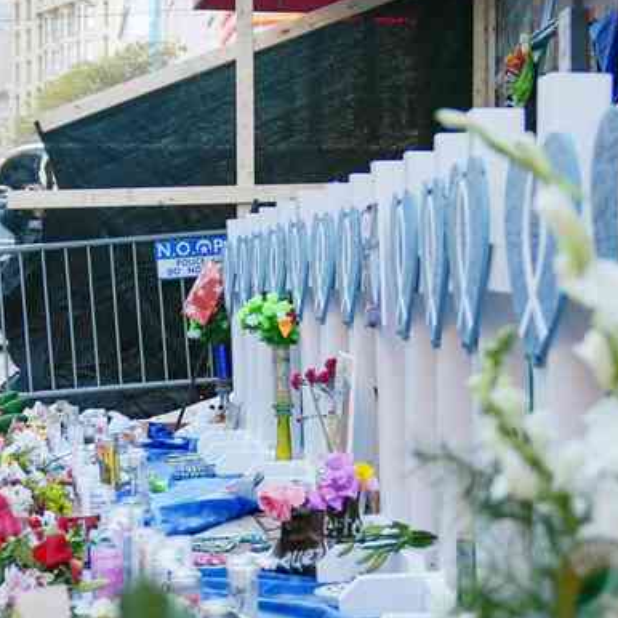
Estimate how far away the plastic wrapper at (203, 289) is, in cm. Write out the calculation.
Endpoints: (221, 263), (191, 322)
Actual span ~ 33.7 cm
Span in pixels = sqrt((221 - 191)**2 + (322 - 263)**2) = 66 px
Focal length ~ 1490 px
Depth = focal length * actual span / span in pixels = 1490 * 33.7 / 66 = 760.8 cm
